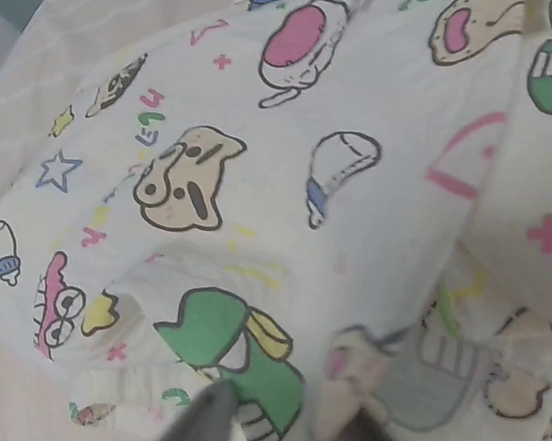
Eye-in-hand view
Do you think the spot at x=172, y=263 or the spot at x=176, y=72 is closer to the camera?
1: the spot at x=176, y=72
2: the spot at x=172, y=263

2

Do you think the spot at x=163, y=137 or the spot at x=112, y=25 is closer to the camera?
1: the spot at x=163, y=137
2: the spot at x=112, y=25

1

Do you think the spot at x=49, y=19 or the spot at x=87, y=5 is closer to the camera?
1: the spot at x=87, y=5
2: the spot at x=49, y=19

1

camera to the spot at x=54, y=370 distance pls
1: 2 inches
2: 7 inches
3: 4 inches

2

